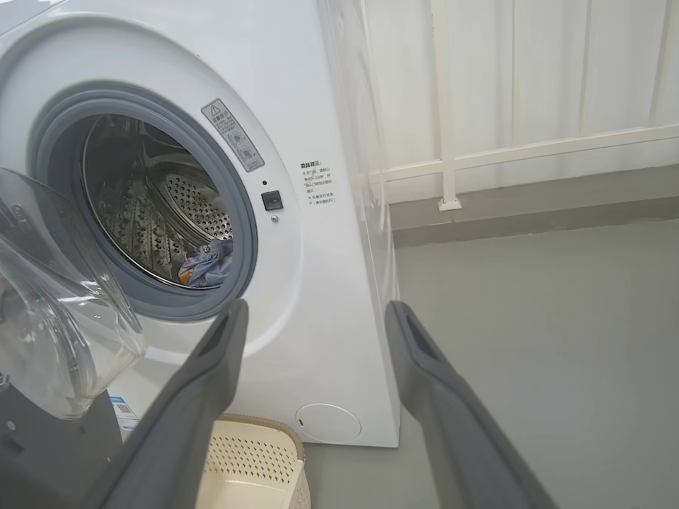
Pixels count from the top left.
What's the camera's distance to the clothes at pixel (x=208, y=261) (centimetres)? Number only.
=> 57.2
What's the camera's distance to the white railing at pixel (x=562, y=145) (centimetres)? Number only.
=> 117.5
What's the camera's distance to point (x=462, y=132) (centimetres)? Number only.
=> 123.3
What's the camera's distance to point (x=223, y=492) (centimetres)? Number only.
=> 56.5
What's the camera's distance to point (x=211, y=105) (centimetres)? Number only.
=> 36.9
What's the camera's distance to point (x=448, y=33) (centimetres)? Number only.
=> 111.6
